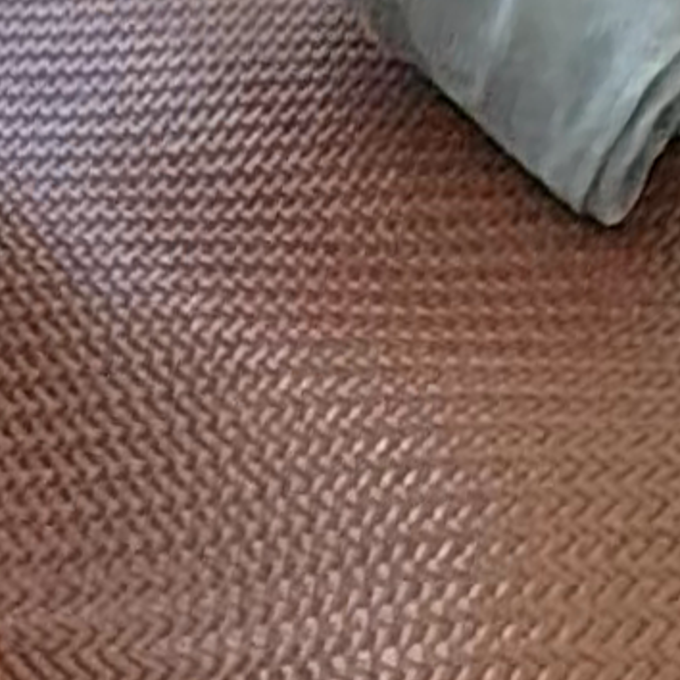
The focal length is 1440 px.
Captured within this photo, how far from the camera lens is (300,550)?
0.33 m

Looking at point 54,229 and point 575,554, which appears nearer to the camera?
point 575,554

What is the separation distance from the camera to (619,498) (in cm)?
33.1

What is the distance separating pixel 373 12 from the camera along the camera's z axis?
470 mm

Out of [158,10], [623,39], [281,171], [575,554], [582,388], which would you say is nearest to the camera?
[575,554]

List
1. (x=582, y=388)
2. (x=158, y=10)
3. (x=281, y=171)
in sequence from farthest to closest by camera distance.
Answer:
(x=158, y=10)
(x=281, y=171)
(x=582, y=388)

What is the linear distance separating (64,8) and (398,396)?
24.0cm

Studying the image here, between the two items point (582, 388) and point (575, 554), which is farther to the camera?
point (582, 388)

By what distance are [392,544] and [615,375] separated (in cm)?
8.0

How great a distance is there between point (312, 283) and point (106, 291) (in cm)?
5.8

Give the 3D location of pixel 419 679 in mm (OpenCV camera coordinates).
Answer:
(17, 71, 296)

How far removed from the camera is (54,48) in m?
0.50

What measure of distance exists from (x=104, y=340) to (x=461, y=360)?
0.10 metres

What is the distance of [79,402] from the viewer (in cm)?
37.2

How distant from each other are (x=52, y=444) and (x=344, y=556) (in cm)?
8.7

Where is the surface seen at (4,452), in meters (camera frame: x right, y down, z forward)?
(-0.086, 0.029, 0.367)

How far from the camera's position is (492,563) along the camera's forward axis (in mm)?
316

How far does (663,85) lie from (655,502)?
123 mm

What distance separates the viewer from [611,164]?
392 millimetres

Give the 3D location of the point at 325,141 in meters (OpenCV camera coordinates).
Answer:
(-0.004, -0.060, 0.447)

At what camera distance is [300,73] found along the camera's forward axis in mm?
478

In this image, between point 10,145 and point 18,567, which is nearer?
point 18,567

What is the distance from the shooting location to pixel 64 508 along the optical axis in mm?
352
